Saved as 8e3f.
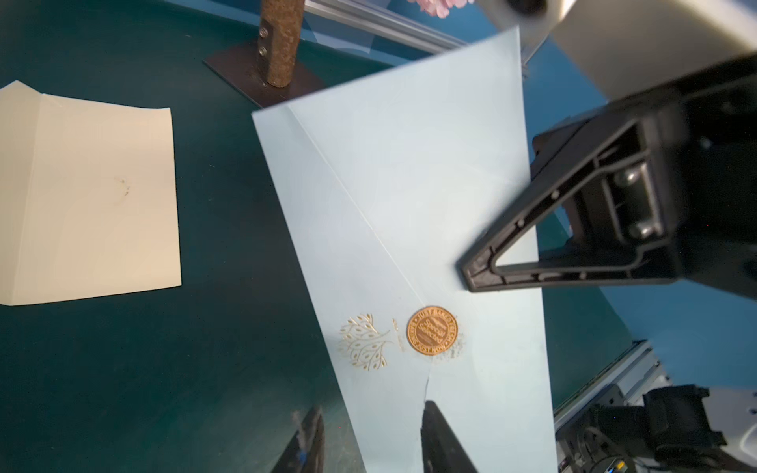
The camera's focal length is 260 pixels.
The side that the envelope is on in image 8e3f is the left.
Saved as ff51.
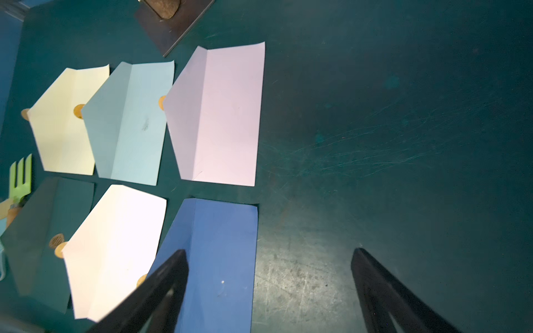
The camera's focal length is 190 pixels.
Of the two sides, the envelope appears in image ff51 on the left.
